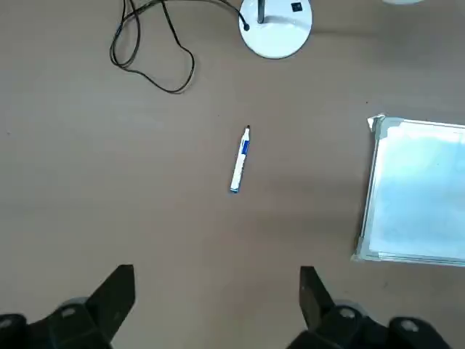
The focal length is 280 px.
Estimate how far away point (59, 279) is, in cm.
58.6
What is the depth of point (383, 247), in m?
0.587
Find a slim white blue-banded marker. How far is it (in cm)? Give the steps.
Position in the image: (245, 138)
Opposite edges: (233, 192), (248, 125)
Span in the image = √((248 − 233)² + (192 − 125)²) = 69 px
True span ≈ 13.5 cm
Distance = focal length × true span ÷ span in the image = 280 × 13.5 ÷ 69 = 54.8 cm
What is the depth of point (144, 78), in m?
0.546
